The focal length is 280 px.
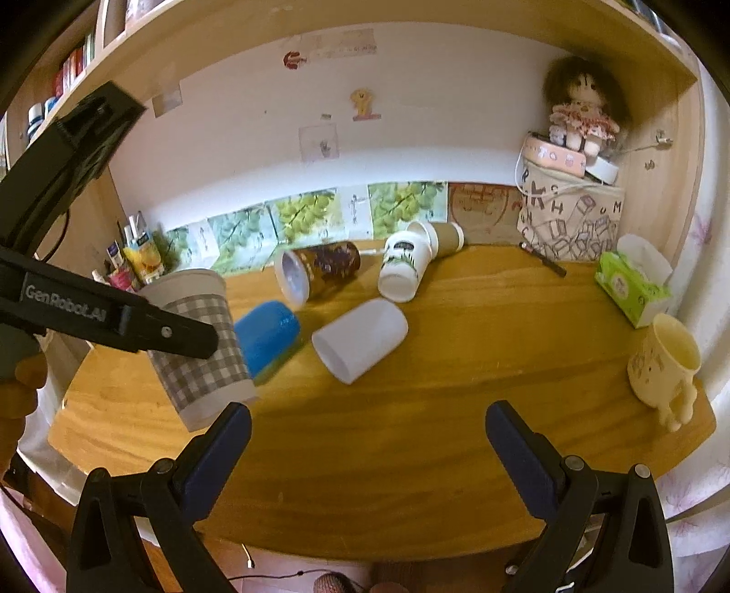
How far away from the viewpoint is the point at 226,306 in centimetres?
16.1

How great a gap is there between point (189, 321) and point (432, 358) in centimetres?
25.5

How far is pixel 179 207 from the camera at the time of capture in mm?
506

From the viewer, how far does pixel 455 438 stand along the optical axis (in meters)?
0.238

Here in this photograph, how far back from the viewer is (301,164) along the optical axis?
0.470m

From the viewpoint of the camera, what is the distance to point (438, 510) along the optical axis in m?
0.190

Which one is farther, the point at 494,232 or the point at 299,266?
the point at 494,232

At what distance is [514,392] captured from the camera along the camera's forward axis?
26.3cm

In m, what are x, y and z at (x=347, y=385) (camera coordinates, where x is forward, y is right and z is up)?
(0.296, -0.024, -0.068)

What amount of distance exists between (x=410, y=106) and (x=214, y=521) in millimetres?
646

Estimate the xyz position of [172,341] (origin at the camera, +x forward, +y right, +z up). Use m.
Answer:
(0.102, -0.087, -0.009)

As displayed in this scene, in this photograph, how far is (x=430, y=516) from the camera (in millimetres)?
188

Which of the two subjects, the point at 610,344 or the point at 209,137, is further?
the point at 209,137

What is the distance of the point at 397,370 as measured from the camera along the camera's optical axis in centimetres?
30.4

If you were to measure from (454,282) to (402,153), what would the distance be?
26.4cm

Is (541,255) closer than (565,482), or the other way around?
(565,482)

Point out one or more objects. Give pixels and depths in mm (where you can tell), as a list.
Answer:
- green tissue box [631,284]
- doll [584,120]
- brown cup [445,237]: 426 mm

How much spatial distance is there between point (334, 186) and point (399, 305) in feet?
0.950
